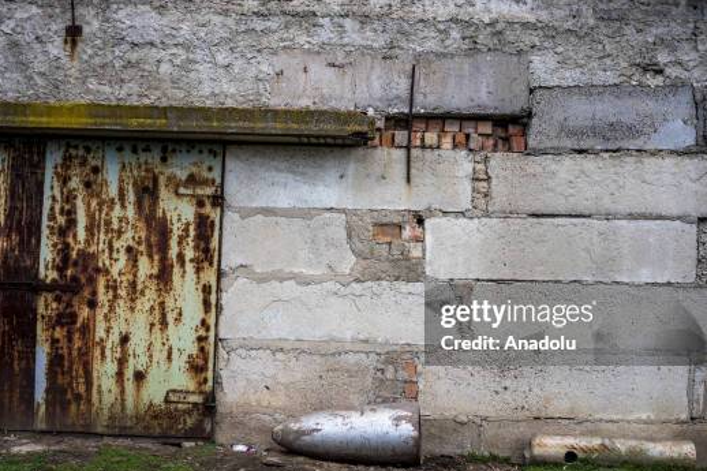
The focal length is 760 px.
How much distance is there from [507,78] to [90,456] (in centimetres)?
371

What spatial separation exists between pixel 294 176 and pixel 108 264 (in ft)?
4.61

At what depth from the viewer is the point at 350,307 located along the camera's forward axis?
16.9 feet

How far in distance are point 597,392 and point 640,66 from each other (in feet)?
7.39

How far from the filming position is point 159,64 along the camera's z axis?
17.2 ft

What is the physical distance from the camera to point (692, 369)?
5138 mm

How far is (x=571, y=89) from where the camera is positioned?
5.21 m

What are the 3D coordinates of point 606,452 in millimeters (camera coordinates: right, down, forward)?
(1639, 1405, 4926)

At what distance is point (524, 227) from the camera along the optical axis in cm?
517

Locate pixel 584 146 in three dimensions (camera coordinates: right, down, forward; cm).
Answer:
(158, -61, 520)

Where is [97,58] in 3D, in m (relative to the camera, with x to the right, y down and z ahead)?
(-1.77, -1.23, 5.23)

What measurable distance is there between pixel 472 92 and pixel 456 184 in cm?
65

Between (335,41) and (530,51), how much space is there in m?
1.35

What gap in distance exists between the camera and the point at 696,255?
17.0 ft

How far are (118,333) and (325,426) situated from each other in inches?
61.5

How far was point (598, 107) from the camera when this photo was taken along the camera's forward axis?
5.20m

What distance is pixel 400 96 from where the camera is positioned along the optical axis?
205 inches

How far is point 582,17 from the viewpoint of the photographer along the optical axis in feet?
17.2
